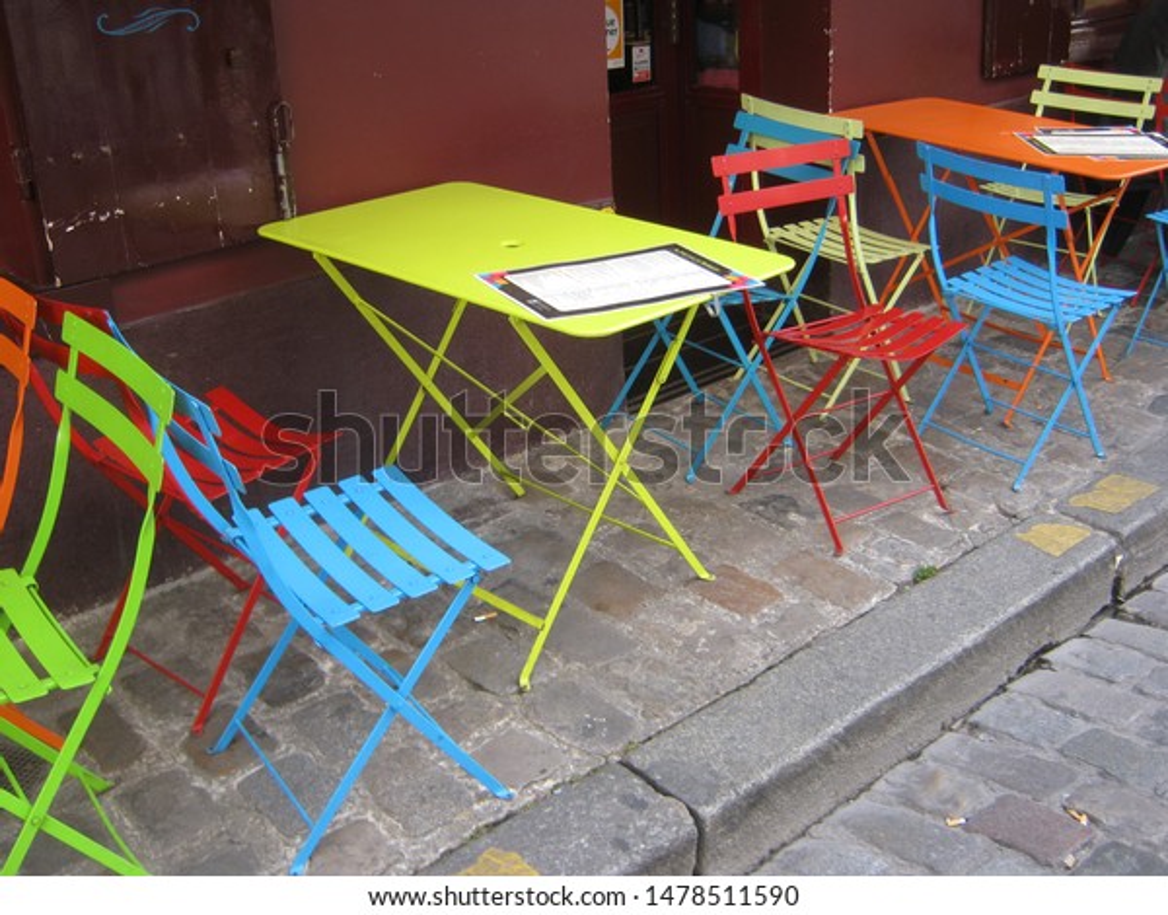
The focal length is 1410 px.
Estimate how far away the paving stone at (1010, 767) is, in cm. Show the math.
Endpoints: (940, 740), (1067, 787)
Actual size ≈ 36.1 cm
Size in the image = √((1067 - 940)² + (787 - 740)²) = 135 px
Distance from the camera = focal length · actual size / size in the image = 1410 · 36.1 / 135 = 377.0 cm
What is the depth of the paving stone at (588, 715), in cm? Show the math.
Endpoints: (533, 689), (631, 740)
Actual size ≈ 28.9 cm
Size in the image = √((631 - 533)² + (740 - 689)²) = 110 px
Distance from the camera = focal length · actual size / size in the image = 1410 · 28.9 / 110 = 370.4 cm
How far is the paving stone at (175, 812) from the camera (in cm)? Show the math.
Endpoints: (137, 827), (204, 789)
Actual size ≈ 18.6 cm
Size in the image = √((204 - 137)² + (827 - 789)²) = 77 px
Distance from the camera = focal length · actual size / size in the image = 1410 · 18.6 / 77 = 340.6 cm
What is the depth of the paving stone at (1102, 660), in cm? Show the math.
Endpoints: (1054, 650), (1150, 673)
Actual size ≈ 29.7 cm
Size in the image = √((1150 - 1054)² + (673 - 650)²) = 99 px
Distance from the camera = focal length · actual size / size in the image = 1410 · 29.7 / 99 = 423.0 cm
